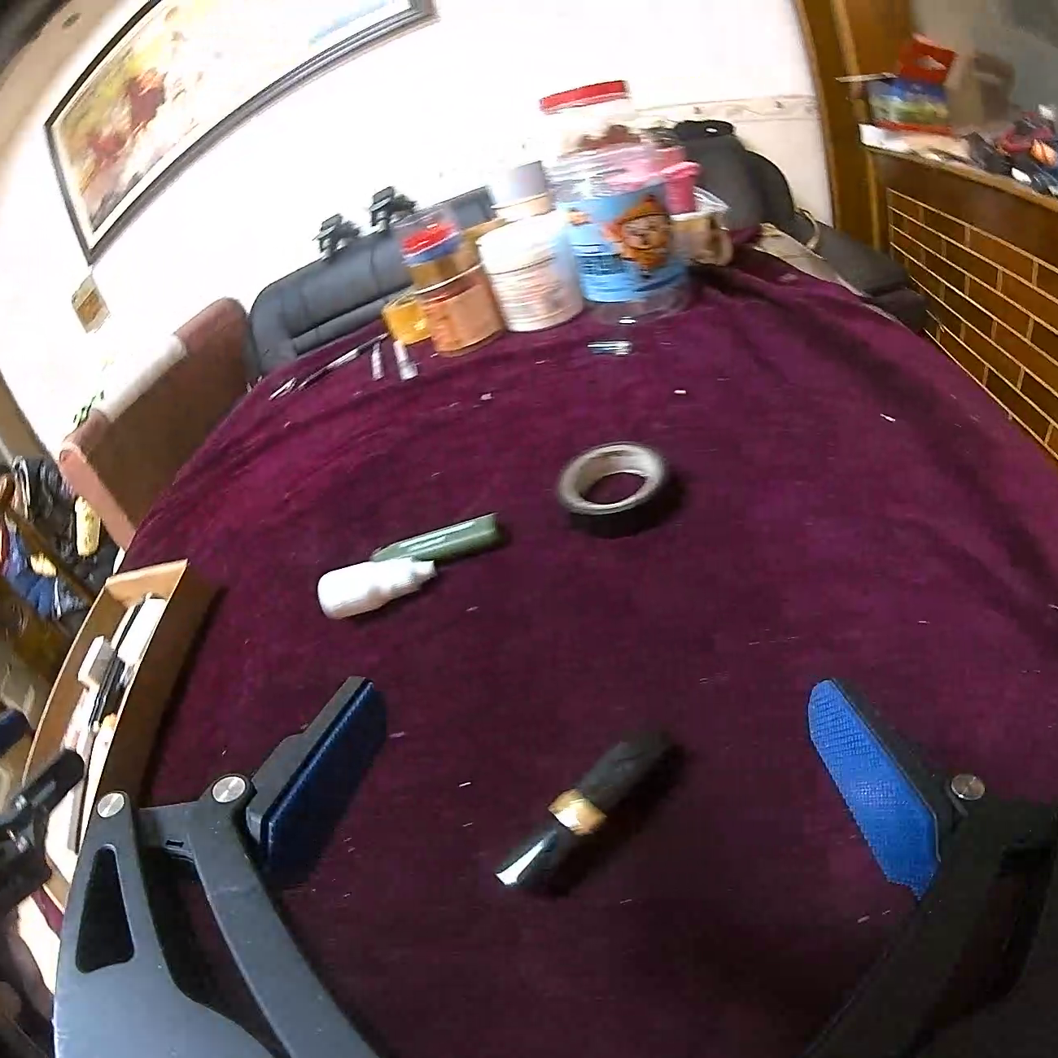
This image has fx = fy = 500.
The segment joining the white glue bottle located at (357, 589) and the black tape roll located at (646, 504) has a length of 16 centimetres.
Comparing the black tape roll with the cardboard box located at (185, 592), the object at greater depth is the cardboard box.
In reality, the black tape roll is 6 centimetres wide.
As far as I can tell, the white glue bottle is 25 centimetres from the camera.
